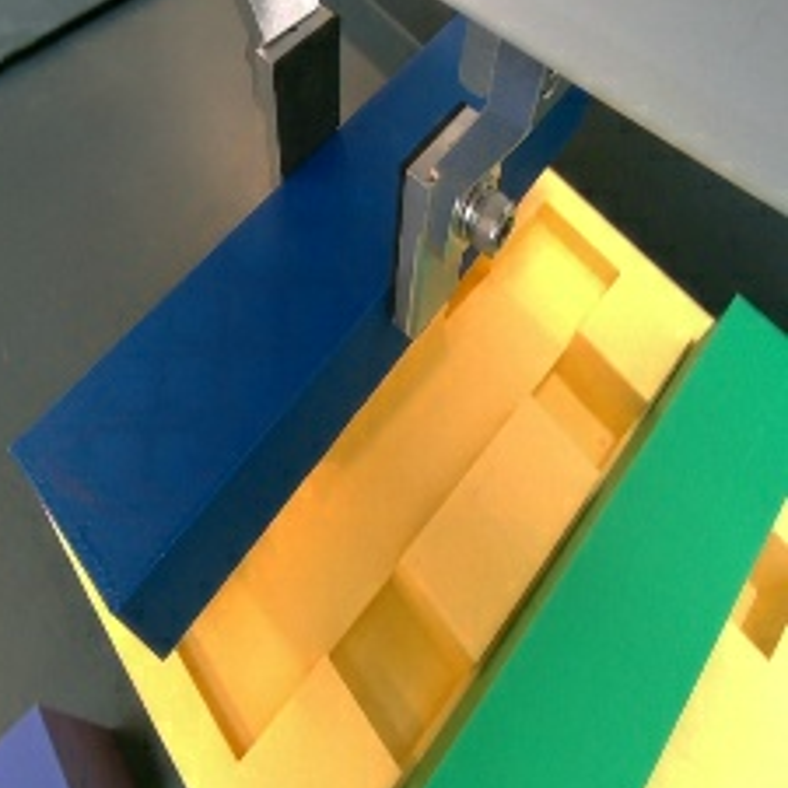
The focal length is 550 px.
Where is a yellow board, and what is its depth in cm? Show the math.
Pixel: (457, 457)
Opposite edges: (165, 745), (685, 296)
Size in the image = √((685 − 165)² + (745 − 296)²) = 687 px
Actual size ≈ 22.9 cm
Depth = focal length × actual size / size in the image = 550 × 22.9 / 687 = 18.3 cm
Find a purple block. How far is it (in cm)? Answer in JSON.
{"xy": [47, 758], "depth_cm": 14.0}
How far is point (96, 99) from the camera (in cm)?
32.9
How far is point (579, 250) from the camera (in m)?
0.238
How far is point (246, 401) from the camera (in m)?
0.122
